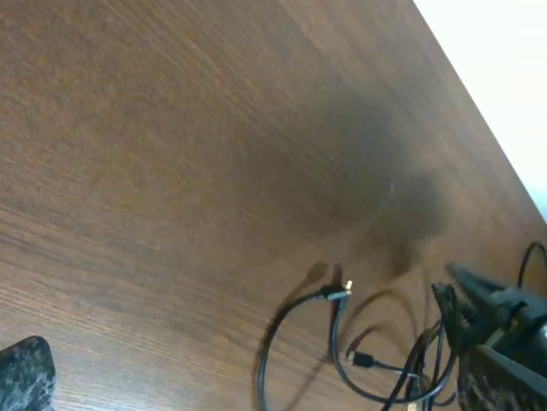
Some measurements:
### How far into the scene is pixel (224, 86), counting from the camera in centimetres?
Around 32.8 centimetres.

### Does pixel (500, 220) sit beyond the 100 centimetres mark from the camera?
No.

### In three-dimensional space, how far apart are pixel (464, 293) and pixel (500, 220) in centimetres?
Around 29.6 centimetres.

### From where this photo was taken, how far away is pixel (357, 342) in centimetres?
Around 45.8 centimetres.

